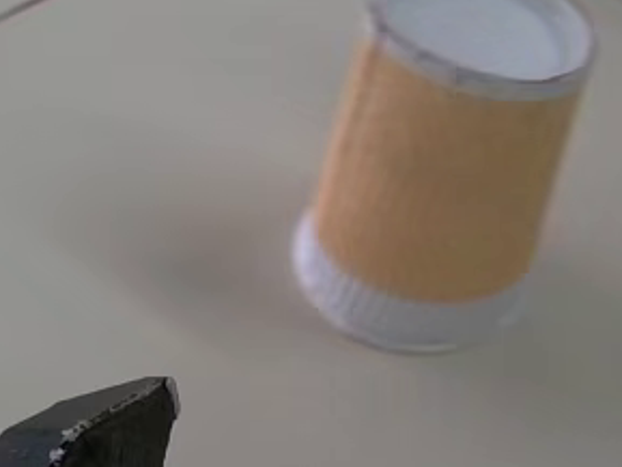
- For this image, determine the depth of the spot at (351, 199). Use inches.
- About 8.6 inches
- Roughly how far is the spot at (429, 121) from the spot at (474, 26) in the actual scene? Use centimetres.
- About 2.8 centimetres
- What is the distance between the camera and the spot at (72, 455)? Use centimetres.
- About 7.2 centimetres
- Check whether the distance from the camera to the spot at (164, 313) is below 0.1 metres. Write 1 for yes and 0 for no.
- 0
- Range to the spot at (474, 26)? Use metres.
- About 0.208 metres
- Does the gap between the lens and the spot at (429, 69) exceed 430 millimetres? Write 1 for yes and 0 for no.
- 0
